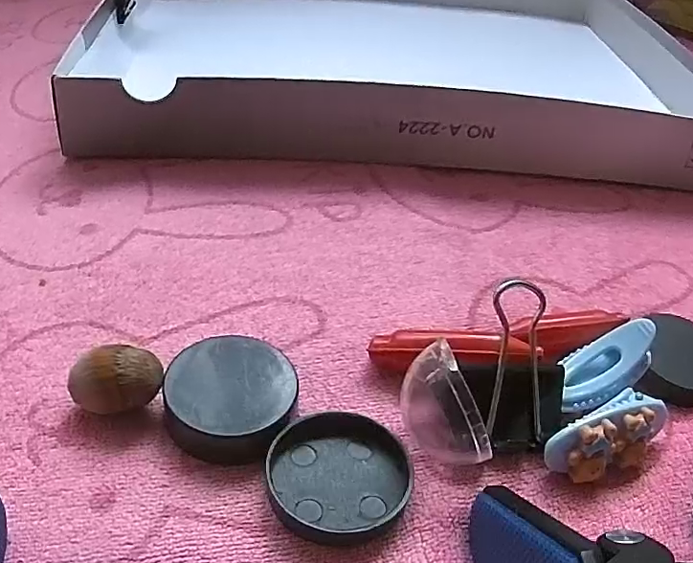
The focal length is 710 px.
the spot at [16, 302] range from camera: 20.0 centimeters.
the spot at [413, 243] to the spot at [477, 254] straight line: 2.2 centimeters.
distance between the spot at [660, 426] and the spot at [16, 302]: 18.9 centimeters.
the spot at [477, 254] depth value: 24.0 centimeters.
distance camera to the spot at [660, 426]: 17.6 centimeters.
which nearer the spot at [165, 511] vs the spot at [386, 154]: The spot at [165, 511].
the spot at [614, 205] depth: 27.4 centimeters.
